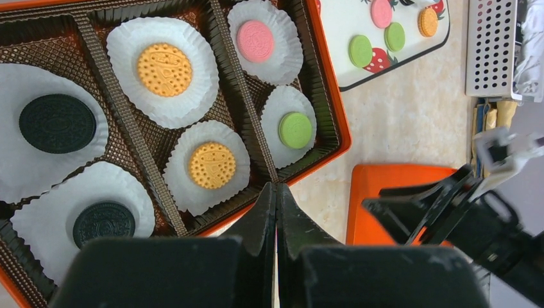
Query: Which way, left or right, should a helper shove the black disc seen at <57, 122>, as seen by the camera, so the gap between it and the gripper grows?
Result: Left.
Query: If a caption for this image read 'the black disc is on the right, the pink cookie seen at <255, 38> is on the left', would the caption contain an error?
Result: Yes.
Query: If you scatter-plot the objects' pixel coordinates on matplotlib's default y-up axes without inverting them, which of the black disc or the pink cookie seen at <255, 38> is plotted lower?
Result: The pink cookie.
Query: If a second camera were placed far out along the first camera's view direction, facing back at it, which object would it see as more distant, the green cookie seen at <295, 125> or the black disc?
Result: The black disc.
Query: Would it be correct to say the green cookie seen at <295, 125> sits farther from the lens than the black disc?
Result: Yes.
